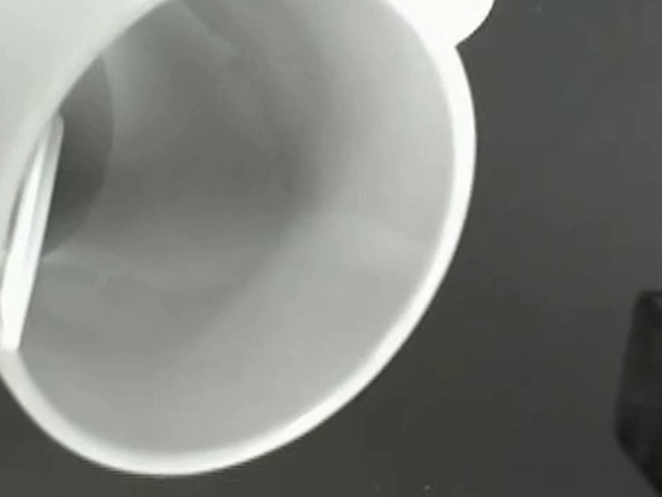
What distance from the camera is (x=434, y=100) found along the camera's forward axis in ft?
0.679

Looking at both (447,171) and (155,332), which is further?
(155,332)

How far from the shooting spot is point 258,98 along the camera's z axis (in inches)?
9.91

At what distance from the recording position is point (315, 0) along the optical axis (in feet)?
0.669

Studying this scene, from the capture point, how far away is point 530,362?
463mm

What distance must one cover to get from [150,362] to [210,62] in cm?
7.2

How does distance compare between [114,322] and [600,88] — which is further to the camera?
[600,88]

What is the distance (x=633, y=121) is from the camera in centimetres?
44.2

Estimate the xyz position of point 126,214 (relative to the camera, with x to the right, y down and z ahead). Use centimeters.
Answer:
(-4.6, -0.8, 28.3)

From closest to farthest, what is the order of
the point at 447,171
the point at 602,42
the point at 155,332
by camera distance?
the point at 447,171 < the point at 155,332 < the point at 602,42

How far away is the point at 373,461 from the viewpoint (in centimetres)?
43.6

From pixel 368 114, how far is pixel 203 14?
5.5cm

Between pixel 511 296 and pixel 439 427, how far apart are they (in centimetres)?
5.1

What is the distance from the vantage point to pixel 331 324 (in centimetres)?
22.4

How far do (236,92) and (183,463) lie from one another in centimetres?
8.8

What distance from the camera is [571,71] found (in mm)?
414

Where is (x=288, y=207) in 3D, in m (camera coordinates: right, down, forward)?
(-0.008, -0.008, 0.242)
